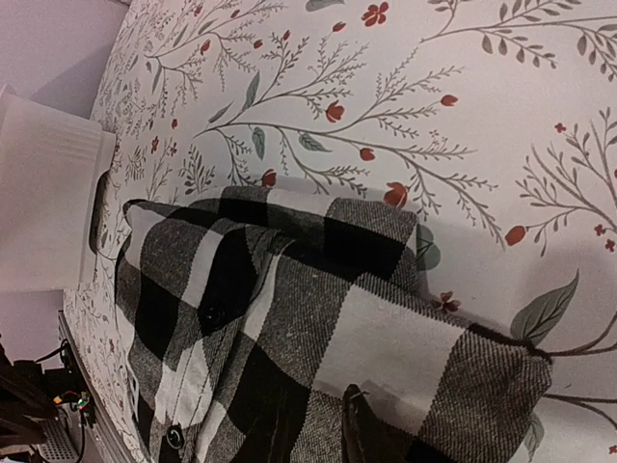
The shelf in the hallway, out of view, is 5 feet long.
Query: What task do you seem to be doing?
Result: folding a shirt
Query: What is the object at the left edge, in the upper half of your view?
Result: a white container
Query: How far back from the lens is the surface at (114, 352) (metres)? Format: JSON
Result: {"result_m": 0.333}
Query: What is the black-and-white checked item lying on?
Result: a pale surface with a floral pattern
Query: Is the point at pixel (43, 213) more distant from the camera than 0.2 m? Format: JSON
Result: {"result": true}
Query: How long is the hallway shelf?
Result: The hallway shelf is 5 feet long.
